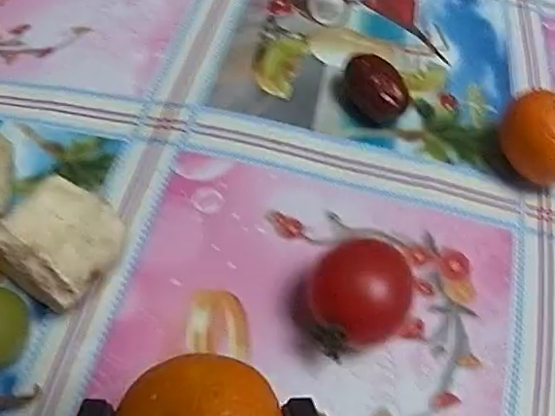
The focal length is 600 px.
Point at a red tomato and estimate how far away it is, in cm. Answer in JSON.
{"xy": [364, 283], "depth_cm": 15.6}
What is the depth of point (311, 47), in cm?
23.7
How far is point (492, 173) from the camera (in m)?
0.201
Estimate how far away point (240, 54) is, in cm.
23.6
